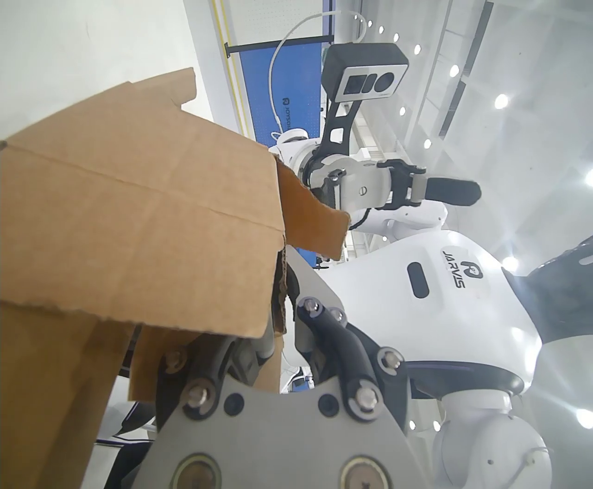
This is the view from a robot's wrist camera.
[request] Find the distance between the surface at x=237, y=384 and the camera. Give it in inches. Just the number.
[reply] 2.4
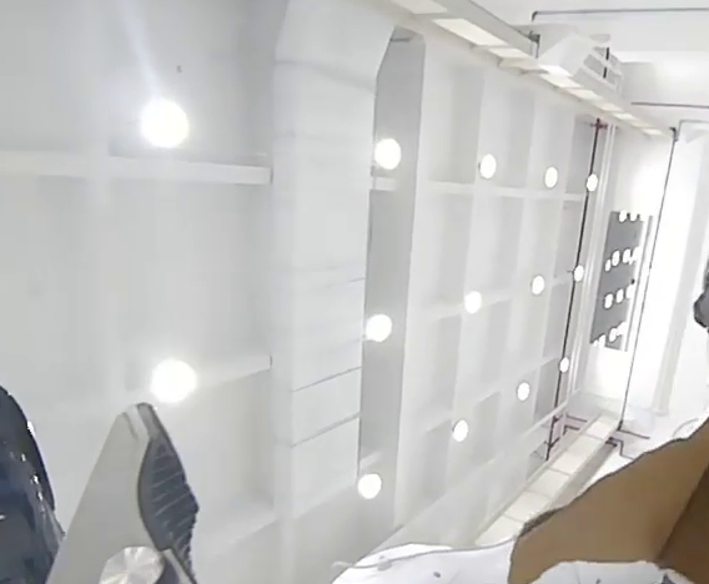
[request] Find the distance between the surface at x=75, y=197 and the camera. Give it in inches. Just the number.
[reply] 150.6
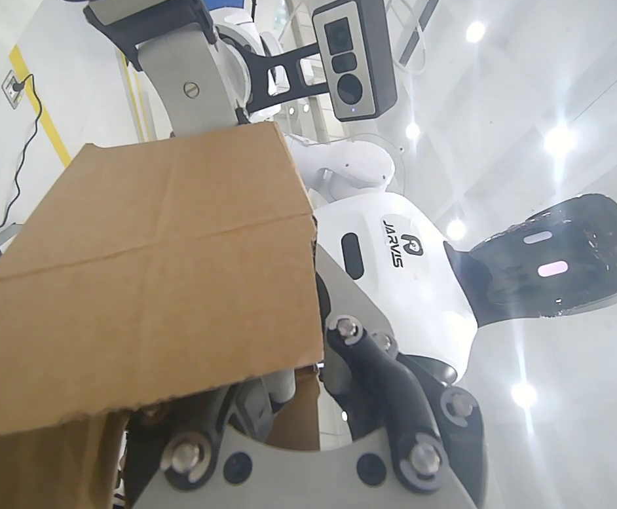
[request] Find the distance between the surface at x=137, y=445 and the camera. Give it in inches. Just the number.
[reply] 2.6
